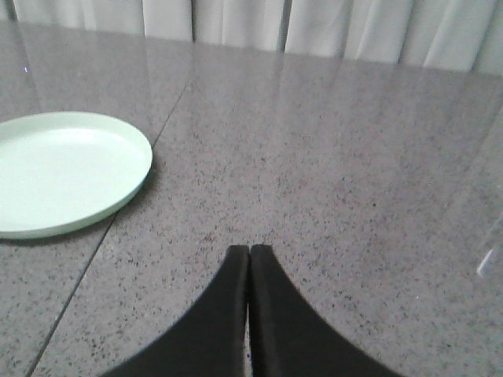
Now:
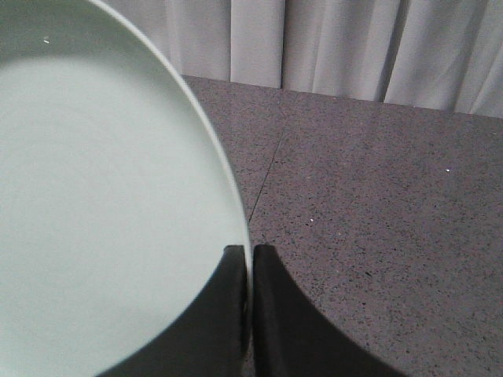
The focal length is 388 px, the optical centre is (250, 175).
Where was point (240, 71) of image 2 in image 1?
[153, 24]
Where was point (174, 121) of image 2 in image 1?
out of view
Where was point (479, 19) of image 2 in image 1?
out of view
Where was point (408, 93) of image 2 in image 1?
[304, 42]
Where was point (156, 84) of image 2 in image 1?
out of view
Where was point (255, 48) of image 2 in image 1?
[165, 1]
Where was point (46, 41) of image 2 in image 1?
out of view
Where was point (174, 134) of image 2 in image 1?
out of view
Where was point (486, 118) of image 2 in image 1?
[369, 62]
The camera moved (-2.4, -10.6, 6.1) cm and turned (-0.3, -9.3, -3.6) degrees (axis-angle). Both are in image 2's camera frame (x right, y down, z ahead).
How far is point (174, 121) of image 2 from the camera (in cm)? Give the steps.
Same point in image 1: out of view, so can't triangulate
Depth ≈ 13.1 cm
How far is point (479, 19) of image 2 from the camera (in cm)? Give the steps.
Same point in image 1: out of view, so can't triangulate
Depth ≈ 55.4 cm
